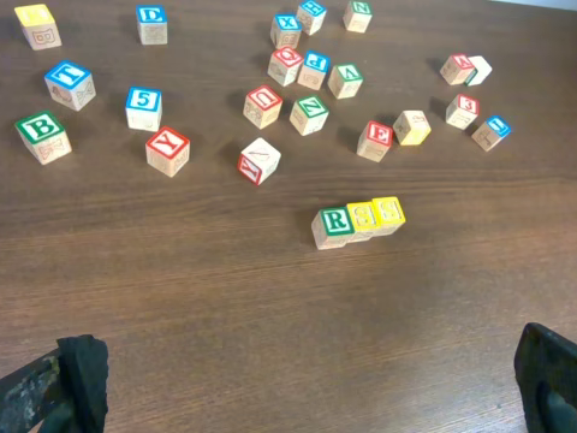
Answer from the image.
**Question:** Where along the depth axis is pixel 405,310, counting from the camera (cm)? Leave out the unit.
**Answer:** 38.7

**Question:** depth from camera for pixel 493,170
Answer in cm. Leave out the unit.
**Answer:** 51.5

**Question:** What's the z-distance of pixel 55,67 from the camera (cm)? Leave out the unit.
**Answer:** 39.1

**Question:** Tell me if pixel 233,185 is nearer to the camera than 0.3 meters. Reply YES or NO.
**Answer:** NO.

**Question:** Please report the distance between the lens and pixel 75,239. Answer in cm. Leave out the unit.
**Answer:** 34.5

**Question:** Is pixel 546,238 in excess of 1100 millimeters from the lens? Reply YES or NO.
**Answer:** NO.

